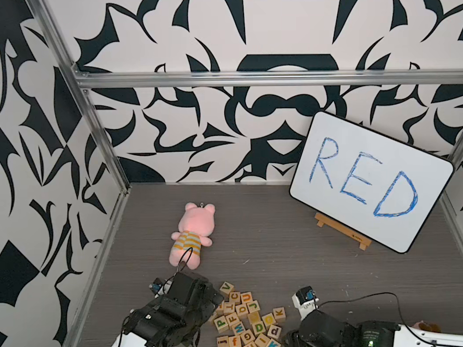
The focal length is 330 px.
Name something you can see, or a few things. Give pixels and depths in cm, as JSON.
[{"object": "wooden block green V", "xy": [226, 288], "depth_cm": 93.7}, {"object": "whiteboard with RED text", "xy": [385, 189], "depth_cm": 95.8}, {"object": "wooden block green P", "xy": [221, 323], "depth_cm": 87.4}, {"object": "small wooden easel", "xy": [364, 241], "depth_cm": 101.9}]
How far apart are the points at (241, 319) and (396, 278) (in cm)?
47.3
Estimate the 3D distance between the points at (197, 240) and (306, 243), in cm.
33.8
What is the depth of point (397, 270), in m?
0.998
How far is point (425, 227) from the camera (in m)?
0.935
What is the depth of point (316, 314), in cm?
59.5
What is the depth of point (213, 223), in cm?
105.7
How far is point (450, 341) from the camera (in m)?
0.499
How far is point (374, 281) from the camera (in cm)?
99.3
